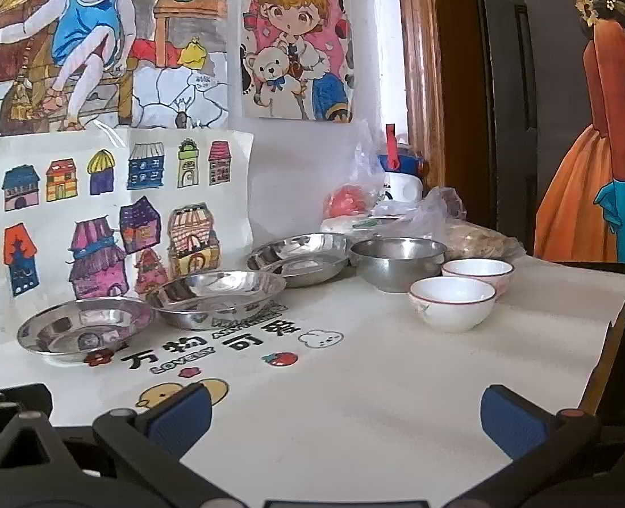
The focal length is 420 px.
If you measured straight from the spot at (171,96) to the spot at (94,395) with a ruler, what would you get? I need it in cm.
Around 40.1 cm, point to point.

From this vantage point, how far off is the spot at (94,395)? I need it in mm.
The camera is 303 mm from the spot at (94,395).

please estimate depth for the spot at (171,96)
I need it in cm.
It's 53.0 cm away.

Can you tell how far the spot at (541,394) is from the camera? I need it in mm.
It's about 261 mm away.

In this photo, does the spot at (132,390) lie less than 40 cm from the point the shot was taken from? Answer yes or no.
Yes.

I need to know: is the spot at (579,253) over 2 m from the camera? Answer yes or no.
No.

